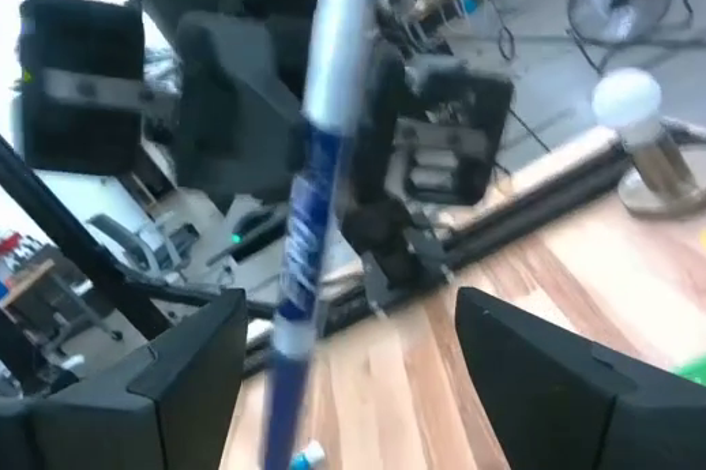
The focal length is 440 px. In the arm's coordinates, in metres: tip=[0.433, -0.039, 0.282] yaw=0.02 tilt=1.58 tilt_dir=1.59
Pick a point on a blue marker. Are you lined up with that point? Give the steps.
Blue marker: pixel (288, 365)
Spot straight below the gripper: (353, 302)
Error right in the picture ≈ -0.022 m
Error up in the picture ≈ -0.006 m
Picture right, in the arm's axes = (cos(yaw), sin(yaw)) = (cos(0.02), sin(0.02)) = (1.000, 0.020)
Picture up, in the arm's axes = (-sin(yaw), cos(yaw)) = (-0.020, 1.000)
Move = error right * picture right + error up * picture up = -0.022 * (1.000, 0.020) + (-0.006) * (-0.020, 1.000) = (-0.022, -0.006) m
Target = tip + move = (0.433, -0.039) + (-0.022, -0.006) = (0.411, -0.045) m
Distance to move = sqrt((-0.022)^2 + (-0.006)^2) = 0.023 m
Lined up (within 0.02 m)? 0.023 >= 0.02, so no
